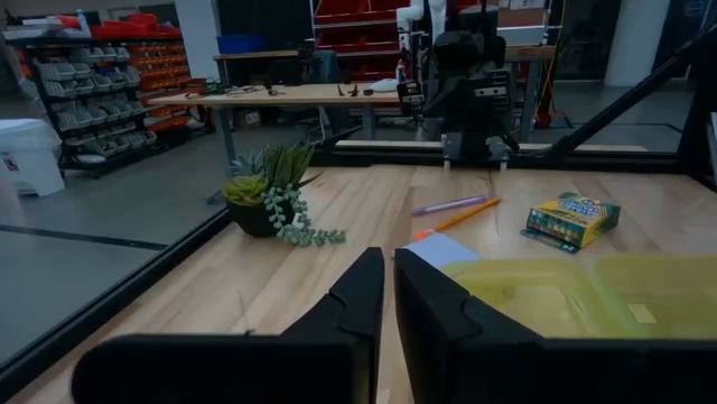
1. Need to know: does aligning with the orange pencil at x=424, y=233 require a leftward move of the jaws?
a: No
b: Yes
a
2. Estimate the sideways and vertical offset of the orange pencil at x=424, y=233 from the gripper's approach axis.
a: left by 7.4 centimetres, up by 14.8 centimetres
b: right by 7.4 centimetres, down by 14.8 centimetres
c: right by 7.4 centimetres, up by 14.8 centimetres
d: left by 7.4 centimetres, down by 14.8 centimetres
b
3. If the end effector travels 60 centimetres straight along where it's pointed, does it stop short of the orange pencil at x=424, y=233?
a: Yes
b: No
b
